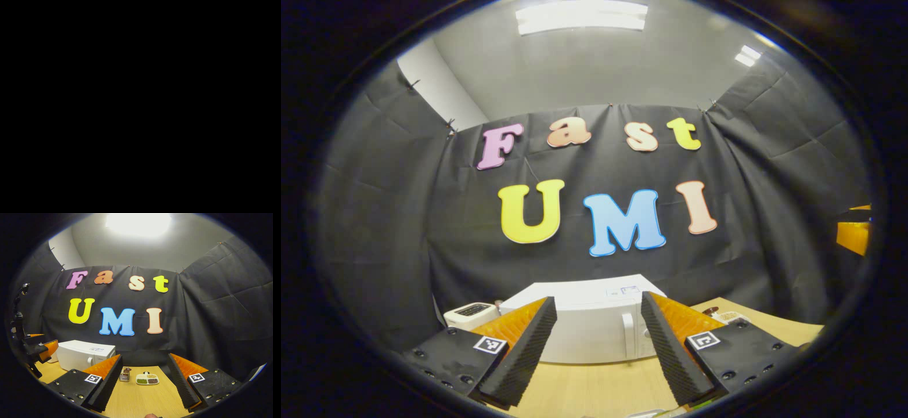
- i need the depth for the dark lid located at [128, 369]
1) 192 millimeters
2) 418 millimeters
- 2
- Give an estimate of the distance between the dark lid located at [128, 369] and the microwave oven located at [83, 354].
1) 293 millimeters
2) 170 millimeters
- 1
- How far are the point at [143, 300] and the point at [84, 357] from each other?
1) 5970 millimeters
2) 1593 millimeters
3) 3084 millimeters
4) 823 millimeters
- 4
